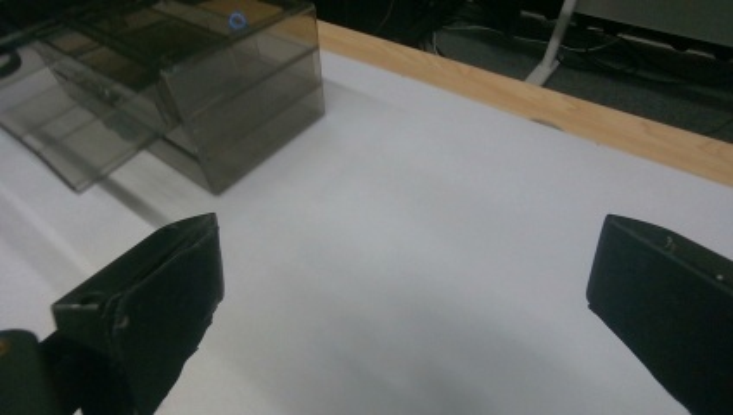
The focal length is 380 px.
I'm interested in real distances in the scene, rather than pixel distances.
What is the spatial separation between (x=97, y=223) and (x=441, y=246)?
0.256 m

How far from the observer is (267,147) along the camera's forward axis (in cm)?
31.6

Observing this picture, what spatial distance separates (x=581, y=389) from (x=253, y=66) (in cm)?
28.7

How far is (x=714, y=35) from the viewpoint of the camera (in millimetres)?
1270

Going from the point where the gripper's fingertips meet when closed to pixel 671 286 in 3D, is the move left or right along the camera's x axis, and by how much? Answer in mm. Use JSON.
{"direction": "right", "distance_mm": 47}

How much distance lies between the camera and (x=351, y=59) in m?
0.436

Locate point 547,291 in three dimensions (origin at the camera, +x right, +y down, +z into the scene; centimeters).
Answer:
(11.7, 5.4, 24.2)

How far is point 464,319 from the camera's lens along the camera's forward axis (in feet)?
0.756

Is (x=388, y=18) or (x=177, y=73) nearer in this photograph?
(x=177, y=73)

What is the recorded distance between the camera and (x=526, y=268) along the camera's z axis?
0.829 ft

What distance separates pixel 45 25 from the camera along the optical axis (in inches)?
12.49

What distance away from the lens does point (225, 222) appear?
0.921 ft

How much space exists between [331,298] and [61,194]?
0.793ft

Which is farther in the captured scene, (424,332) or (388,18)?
(388,18)

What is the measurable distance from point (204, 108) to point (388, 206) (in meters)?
0.146

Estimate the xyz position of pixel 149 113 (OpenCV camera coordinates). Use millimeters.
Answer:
(-139, -60, 240)

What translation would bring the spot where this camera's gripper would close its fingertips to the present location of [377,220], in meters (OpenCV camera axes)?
(0.000, 0.003, 0.168)

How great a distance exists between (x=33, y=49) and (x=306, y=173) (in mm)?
260

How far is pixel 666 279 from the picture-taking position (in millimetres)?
69

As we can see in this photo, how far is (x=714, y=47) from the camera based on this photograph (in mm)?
1572

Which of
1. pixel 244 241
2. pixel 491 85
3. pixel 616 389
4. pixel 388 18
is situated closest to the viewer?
pixel 616 389

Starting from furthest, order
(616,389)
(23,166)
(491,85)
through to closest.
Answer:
(491,85)
(23,166)
(616,389)

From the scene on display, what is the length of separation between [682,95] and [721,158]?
149.4 centimetres

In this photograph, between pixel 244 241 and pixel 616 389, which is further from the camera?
pixel 244 241

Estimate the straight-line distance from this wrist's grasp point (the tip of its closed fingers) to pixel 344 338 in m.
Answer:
0.133

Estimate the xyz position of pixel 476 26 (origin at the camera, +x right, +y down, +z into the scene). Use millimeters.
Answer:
(555, -907, 1879)

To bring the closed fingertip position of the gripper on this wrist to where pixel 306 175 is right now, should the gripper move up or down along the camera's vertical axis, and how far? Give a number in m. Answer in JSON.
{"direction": "up", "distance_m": 0.033}
